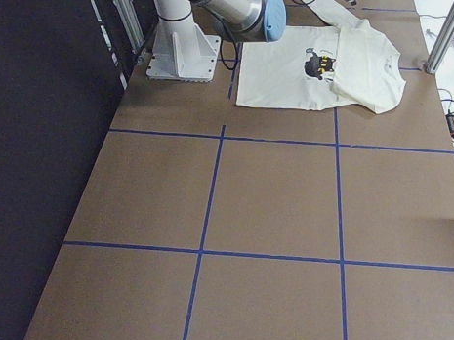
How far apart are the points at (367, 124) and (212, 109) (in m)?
0.565
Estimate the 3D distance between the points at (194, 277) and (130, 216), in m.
0.282
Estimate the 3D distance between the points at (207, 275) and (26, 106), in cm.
63.4
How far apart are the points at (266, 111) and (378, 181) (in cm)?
46.4
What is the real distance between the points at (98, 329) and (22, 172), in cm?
44.0
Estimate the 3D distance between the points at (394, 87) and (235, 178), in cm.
71.5
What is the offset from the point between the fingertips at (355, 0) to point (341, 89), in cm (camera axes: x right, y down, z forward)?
-6.7, 35.6, -5.1
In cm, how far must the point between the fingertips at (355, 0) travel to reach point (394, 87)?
37.3
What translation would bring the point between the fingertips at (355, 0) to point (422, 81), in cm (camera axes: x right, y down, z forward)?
26.0, 31.6, 0.1
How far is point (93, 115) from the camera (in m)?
1.243
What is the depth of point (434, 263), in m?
1.004
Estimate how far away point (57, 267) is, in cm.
99.3
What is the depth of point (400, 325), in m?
0.912
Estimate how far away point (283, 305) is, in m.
0.940
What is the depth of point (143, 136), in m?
1.258
